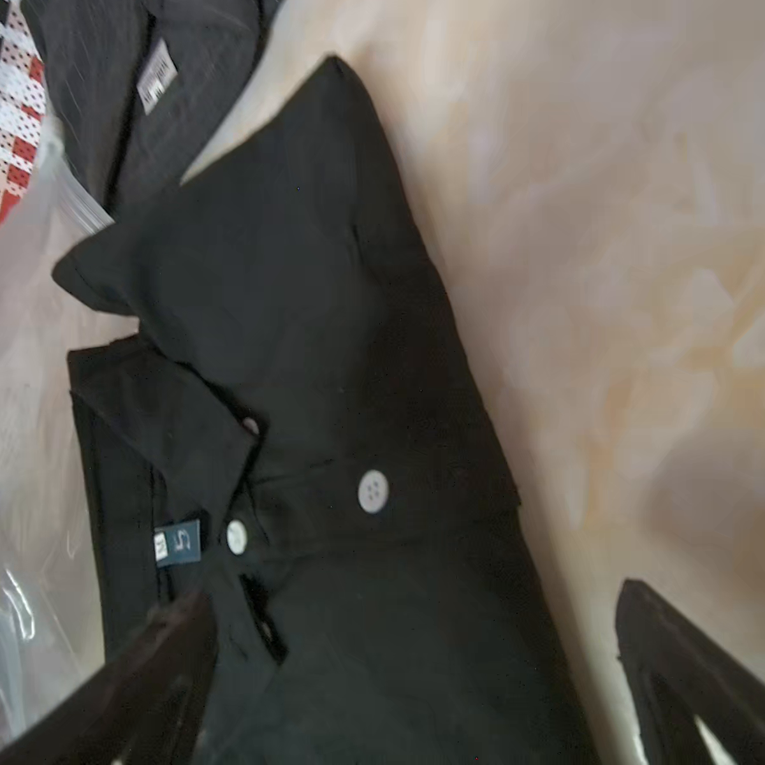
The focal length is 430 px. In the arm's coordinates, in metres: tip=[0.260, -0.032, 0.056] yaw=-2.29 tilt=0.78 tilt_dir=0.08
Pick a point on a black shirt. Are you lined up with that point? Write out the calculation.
Black shirt: at (324, 332)
Where the gripper would land if lowered vertically: (469, 580)
Offset right in the image ≈ -0.052 m
Offset up in the image ≈ 0.067 m
Image right, in the arm's axes = (cos(yaw), sin(yaw)) = (cos(-2.29), sin(-2.29)) = (-0.659, -0.752)
Image up, in the arm's axes = (-sin(yaw), cos(yaw)) = (0.752, -0.659)
Move = offset right * image right + offset up * image up = -0.052 * (-0.659, -0.752) + 0.067 * (0.752, -0.659) = (0.085, -0.005) m
Target = tip + move = (0.260, -0.032) + (0.085, -0.005) = (0.345, -0.037) m
Distance to move = sqrt(0.085^2 + (-0.005)^2) = 0.085 m
Lined up (within 0.02 m)? 0.085 >= 0.02, so no
